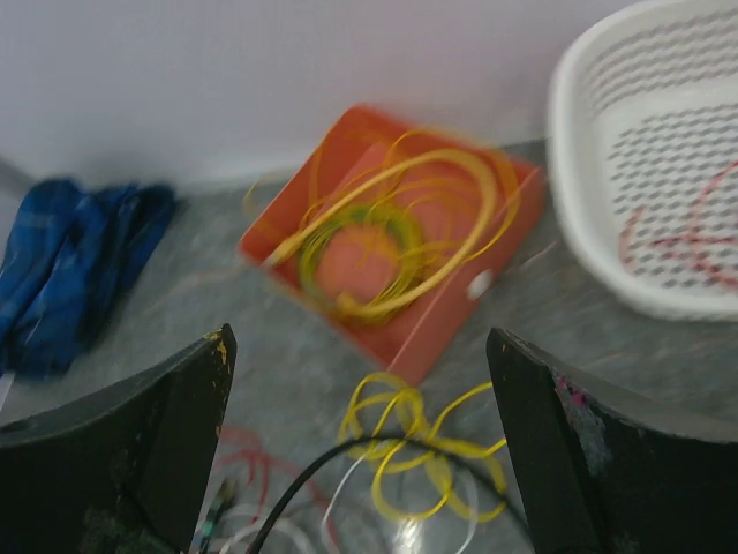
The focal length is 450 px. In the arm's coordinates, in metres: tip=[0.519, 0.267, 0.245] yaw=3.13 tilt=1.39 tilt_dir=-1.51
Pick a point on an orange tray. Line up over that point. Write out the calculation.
Orange tray: at (406, 345)
Going straight down, the gripper lands at: (474, 441)
Error right in the picture: about -0.028 m
Error up in the picture: about 0.054 m
Picture right, in the arm's axes = (cos(yaw), sin(yaw)) = (cos(3.13), sin(3.13)) = (-1.000, 0.012)
Picture up, in the arm's axes = (-sin(yaw), cos(yaw)) = (-0.012, -1.000)
Move = error right * picture right + error up * picture up = -0.028 * (-1.000, 0.012) + 0.054 * (-0.012, -1.000) = (0.027, -0.054) m
Goal = tip + move = (0.519, 0.267) + (0.027, -0.054) = (0.546, 0.213) m
Distance to move = sqrt(0.027^2 + (-0.054)^2) = 0.060 m
Lined up to begin with (within 0.02 m)? 0.060 >= 0.02, so no
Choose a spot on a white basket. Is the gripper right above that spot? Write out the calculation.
White basket: at (644, 104)
Going straight down, the gripper lands at: (474, 441)
Error right in the picture: about 0.176 m
Error up in the picture: about 0.253 m
Picture right, in the arm's axes = (cos(yaw), sin(yaw)) = (cos(3.13), sin(3.13)) = (-1.000, 0.012)
Picture up, in the arm's axes = (-sin(yaw), cos(yaw)) = (-0.012, -1.000)
Move = error right * picture right + error up * picture up = 0.176 * (-1.000, 0.012) + 0.253 * (-0.012, -1.000) = (-0.179, -0.251) m
Goal = tip + move = (0.519, 0.267) + (-0.179, -0.251) = (0.340, 0.016) m
Distance to move = sqrt((-0.179)^2 + (-0.251)^2) = 0.308 m
Lined up (within 0.02 m)? 0.308 >= 0.02, so no
